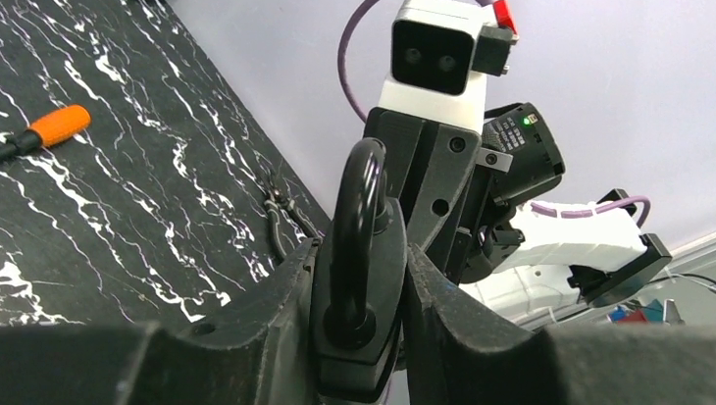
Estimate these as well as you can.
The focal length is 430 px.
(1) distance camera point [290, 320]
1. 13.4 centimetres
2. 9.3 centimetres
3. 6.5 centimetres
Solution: 2
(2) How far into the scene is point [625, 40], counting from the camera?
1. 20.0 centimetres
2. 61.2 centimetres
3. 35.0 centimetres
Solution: 2
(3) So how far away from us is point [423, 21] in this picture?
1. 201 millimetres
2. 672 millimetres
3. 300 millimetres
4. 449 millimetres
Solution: 1
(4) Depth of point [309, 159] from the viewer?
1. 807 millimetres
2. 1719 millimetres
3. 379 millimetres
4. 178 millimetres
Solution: 1
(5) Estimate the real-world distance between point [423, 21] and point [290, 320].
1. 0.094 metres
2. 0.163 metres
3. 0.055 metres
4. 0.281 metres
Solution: 2
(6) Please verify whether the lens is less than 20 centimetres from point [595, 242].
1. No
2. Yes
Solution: 1
